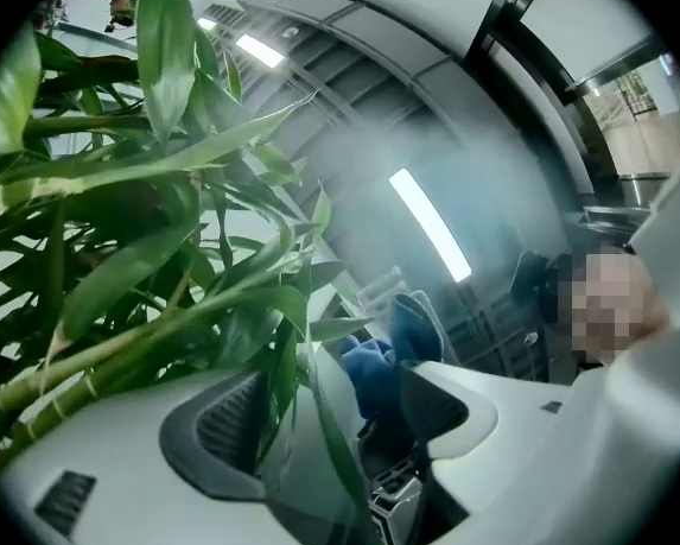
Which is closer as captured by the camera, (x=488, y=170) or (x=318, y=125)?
(x=488, y=170)

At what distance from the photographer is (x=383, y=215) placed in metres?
1.916

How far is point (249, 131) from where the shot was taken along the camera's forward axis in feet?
0.415

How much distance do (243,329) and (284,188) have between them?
2.316 m

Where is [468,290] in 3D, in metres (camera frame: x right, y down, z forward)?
(1.536, 0.209, 1.882)

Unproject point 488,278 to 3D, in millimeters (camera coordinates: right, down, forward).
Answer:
(1766, 65, 1787)

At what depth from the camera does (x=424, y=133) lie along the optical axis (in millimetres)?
1556

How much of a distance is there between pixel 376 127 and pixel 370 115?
17.5cm

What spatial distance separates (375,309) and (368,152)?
67.08 inches

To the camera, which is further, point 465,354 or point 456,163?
point 465,354

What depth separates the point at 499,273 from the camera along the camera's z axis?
1736 mm

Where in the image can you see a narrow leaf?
[279, 372]

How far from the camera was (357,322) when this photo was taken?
0.986 feet

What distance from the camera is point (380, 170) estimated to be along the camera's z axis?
1.784 metres

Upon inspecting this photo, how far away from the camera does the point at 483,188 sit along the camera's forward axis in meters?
1.554

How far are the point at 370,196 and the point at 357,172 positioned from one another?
12.11 inches

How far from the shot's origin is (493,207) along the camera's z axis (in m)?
1.579

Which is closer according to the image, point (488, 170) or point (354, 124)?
point (488, 170)
